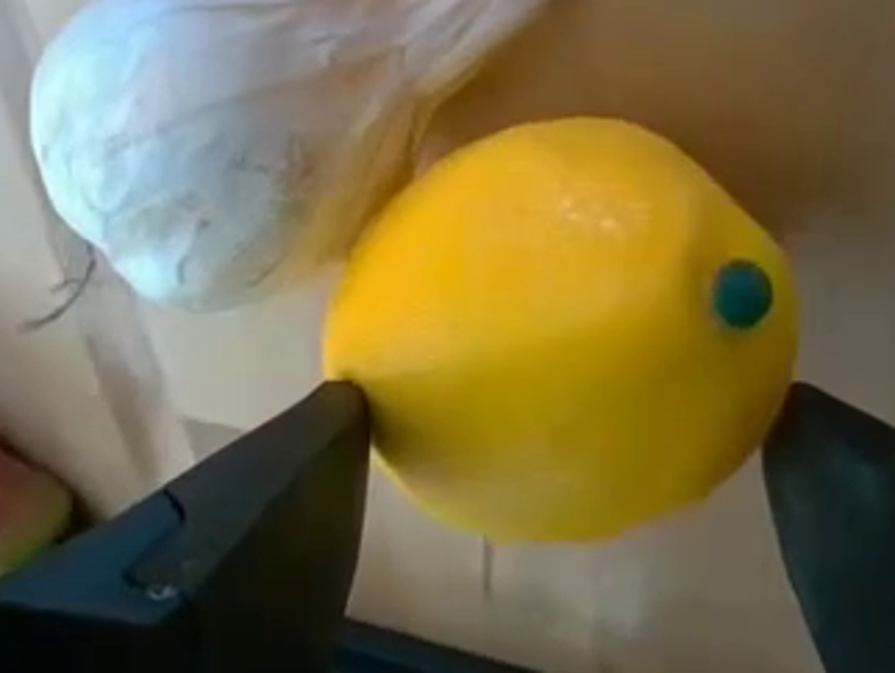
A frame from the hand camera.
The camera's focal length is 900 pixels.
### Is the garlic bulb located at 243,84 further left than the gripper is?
Yes

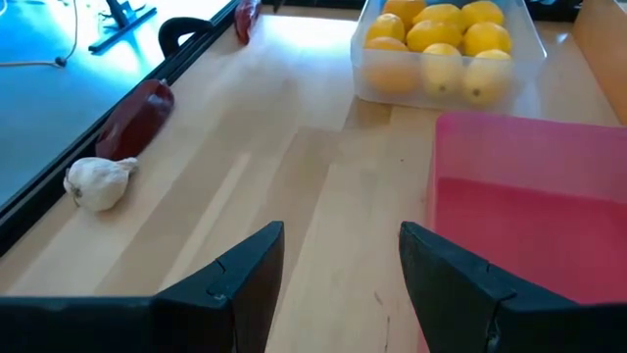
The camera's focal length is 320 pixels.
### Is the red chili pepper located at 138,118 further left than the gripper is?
Yes

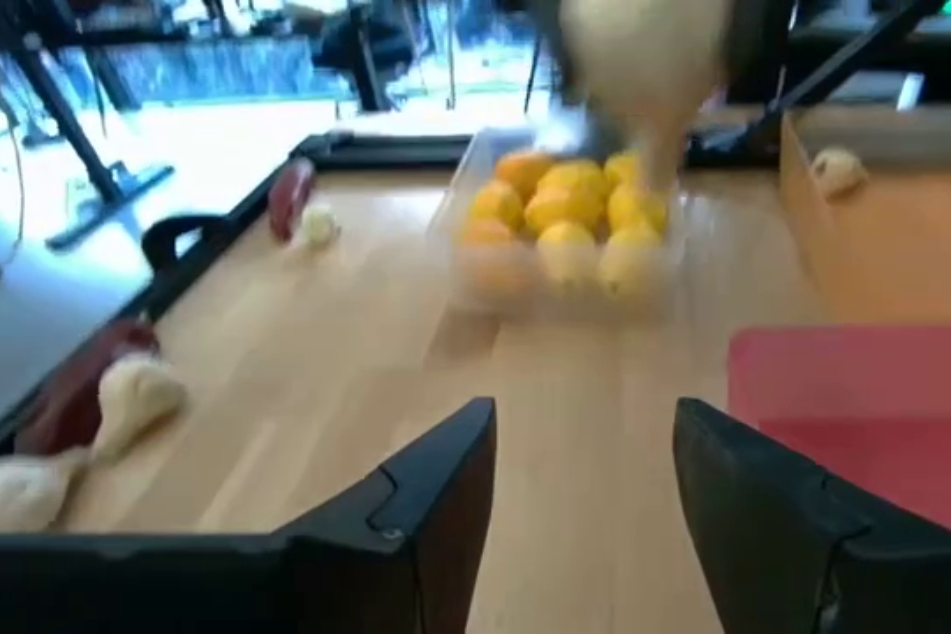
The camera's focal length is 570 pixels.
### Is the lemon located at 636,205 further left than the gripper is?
No

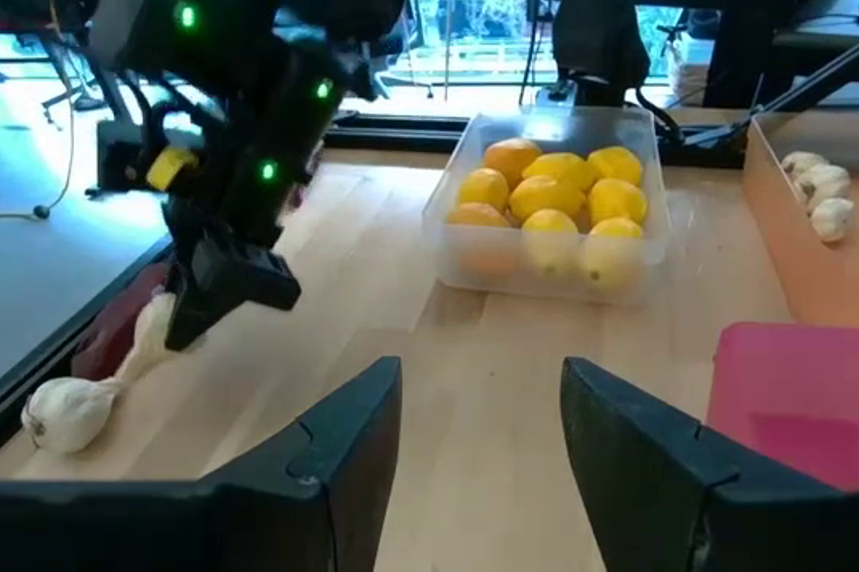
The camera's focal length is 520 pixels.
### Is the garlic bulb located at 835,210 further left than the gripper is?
No

